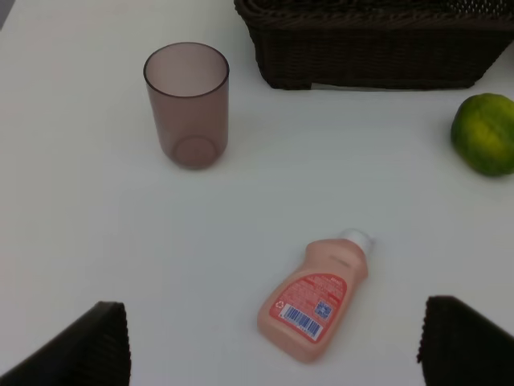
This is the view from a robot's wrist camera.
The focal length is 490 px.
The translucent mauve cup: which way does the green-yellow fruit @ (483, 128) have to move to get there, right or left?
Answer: left
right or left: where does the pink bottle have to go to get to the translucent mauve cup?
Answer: left
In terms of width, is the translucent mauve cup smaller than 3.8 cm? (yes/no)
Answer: no
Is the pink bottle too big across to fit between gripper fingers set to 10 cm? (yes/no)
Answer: no
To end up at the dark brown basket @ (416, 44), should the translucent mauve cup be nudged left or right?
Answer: right
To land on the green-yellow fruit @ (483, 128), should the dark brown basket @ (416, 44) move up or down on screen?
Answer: down
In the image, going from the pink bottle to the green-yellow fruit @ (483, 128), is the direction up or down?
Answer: up
